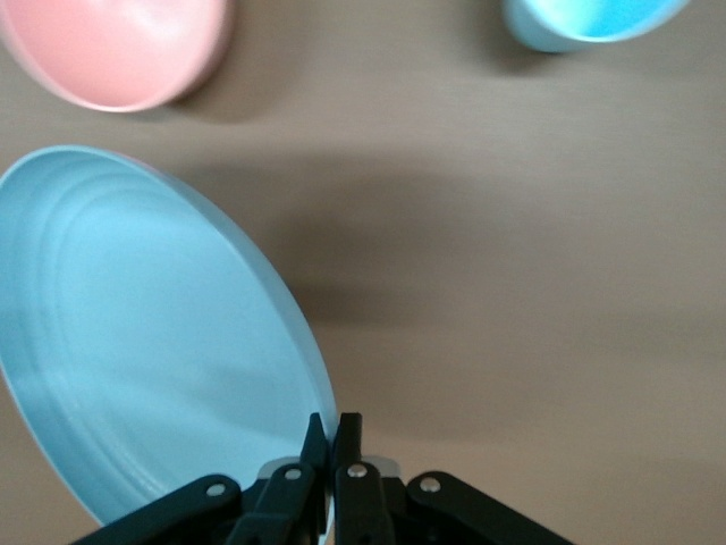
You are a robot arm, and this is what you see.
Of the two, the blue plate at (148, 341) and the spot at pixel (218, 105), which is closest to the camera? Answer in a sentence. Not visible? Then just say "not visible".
It looks like the blue plate at (148, 341) is nearer.

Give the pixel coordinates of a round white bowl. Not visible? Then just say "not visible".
not visible

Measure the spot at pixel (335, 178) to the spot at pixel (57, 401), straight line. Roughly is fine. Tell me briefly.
Looks like 21 cm.

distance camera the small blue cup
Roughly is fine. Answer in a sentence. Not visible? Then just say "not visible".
The camera is 25 cm from the small blue cup.

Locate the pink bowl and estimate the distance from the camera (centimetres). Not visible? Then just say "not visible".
(114, 51), 29 cm

